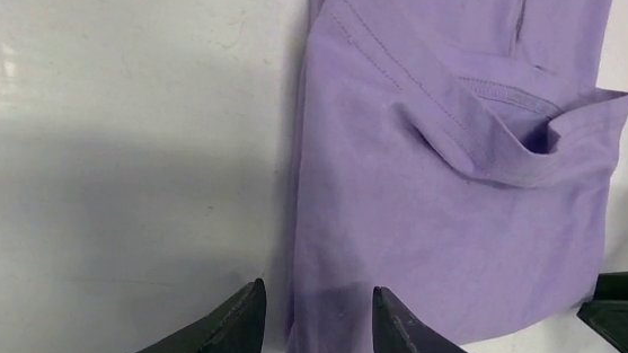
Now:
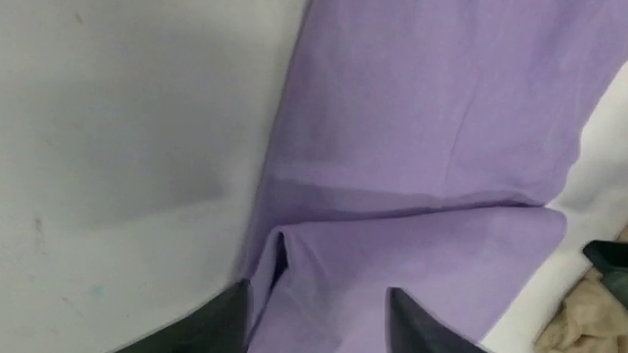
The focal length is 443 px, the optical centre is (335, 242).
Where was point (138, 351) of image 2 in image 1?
on the gripper
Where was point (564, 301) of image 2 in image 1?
out of view
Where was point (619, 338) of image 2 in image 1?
out of view
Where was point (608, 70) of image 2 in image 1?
out of view
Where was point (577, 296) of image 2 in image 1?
out of view
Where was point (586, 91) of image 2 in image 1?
out of view
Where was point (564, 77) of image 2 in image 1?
out of view
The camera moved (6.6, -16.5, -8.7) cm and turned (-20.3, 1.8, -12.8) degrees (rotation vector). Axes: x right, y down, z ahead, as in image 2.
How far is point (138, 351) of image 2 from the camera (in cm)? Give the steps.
Match in image 1: it moves with the camera, so can't triangulate
Depth by eye ≈ 8.7 cm
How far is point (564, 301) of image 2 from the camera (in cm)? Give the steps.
Match in image 1: out of view, so can't triangulate
Depth by eye ≈ 54.5 cm
